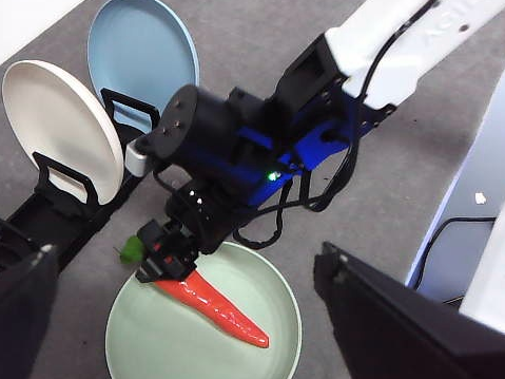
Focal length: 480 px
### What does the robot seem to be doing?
It seems to be picking up a toy vegetable from a plate or putting it down there.

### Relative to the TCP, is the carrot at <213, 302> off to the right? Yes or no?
Yes.

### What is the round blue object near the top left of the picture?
It is a blue plate standing in a black rack.

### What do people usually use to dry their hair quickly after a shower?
A hair dryer

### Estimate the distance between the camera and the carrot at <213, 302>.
49.2 centimeters.

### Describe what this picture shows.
A robot arm with a black gripper reaches down to a shiny red-orange toy vegetable with a green top on a pale green plate, with a blue plate and a cream plate standing in a black rack nearby on a grey surface.

